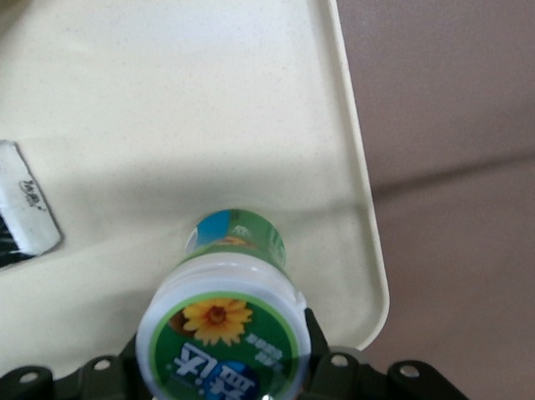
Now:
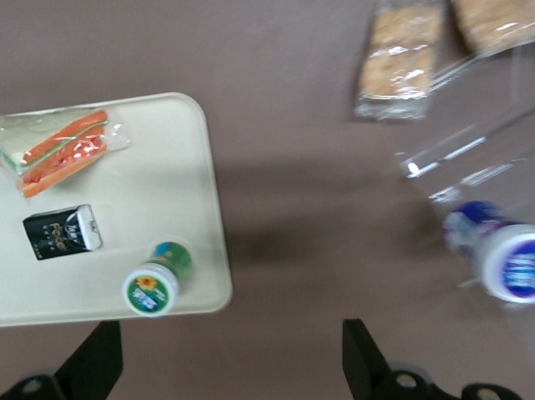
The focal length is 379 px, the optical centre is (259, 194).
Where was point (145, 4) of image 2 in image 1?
out of view
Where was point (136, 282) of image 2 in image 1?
[183, 323]
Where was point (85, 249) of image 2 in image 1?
[19, 255]
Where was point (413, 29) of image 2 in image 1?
out of view
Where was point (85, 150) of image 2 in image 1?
out of view
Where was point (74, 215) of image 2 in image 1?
out of view
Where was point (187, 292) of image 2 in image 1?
hidden
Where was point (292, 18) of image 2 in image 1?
out of view
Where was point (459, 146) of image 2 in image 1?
out of view
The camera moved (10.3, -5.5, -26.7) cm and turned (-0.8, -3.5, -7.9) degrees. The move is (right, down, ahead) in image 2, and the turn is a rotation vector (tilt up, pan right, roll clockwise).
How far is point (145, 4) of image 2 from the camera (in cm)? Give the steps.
Same point in image 1: out of view, so can't triangulate
Depth ≈ 39.1 cm
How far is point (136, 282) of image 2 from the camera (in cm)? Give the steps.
Same point in image 1: (183, 323)
Lens distortion: small
Without the rotation = (183, 323) rotated by (0.8, 3.5, 7.9) degrees = (191, 306)
Parallax in x = 191 - 136 = 55 px
Pixels from centre = 191 - 259 = -68 px
Depth = (focal length · move right - pixels from centre · move ahead) / parallax = (379 · 10.3 - (-68) · (-26.7)) / 55 = (3903.7 - 1815.6) / 55 = 2088.1 / 55 = 38.0 cm
